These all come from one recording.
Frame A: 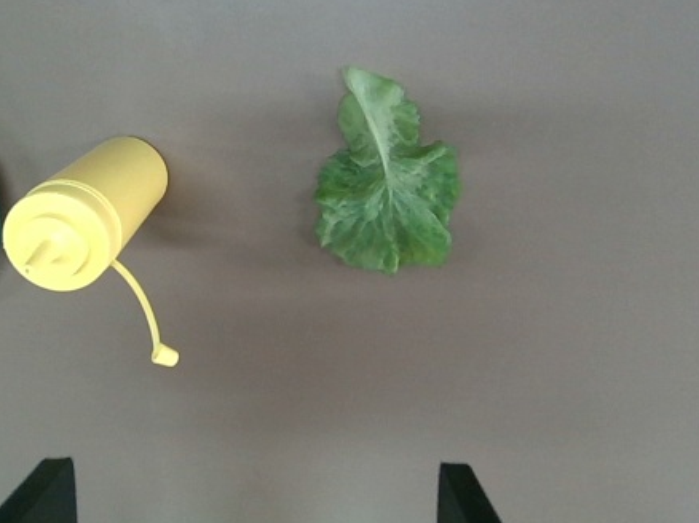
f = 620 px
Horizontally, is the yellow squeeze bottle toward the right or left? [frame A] left
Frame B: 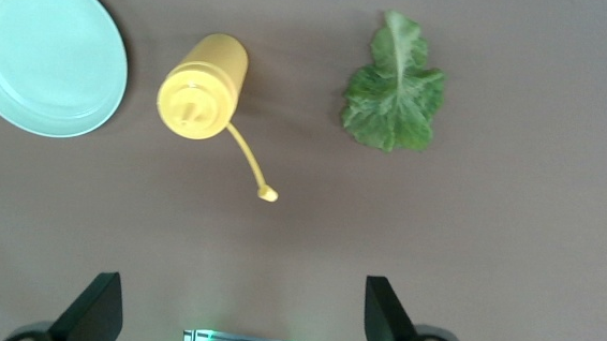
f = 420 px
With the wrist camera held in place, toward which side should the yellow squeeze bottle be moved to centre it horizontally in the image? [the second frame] right
